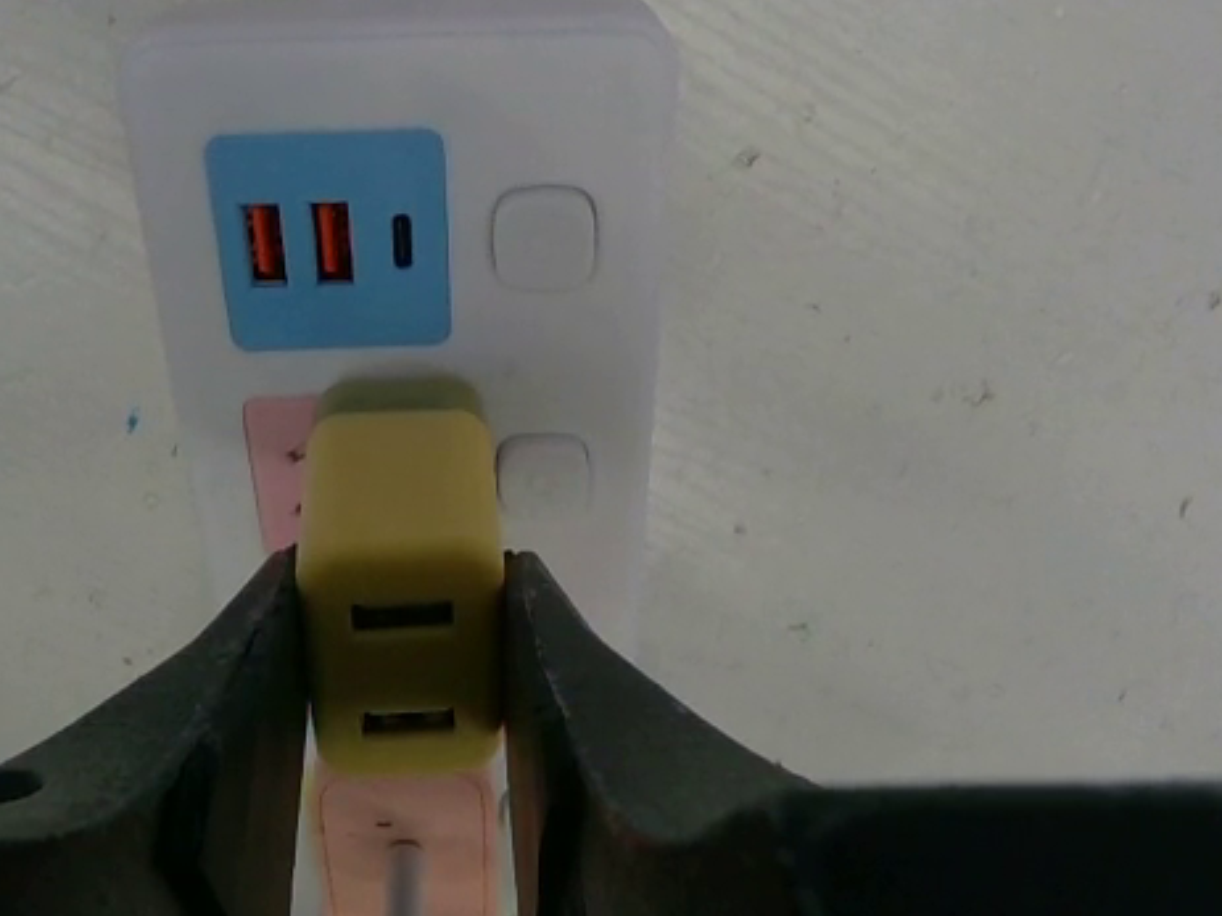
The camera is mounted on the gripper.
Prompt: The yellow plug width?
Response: approximately 2.6 centimeters

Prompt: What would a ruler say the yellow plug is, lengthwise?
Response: approximately 5.6 centimeters

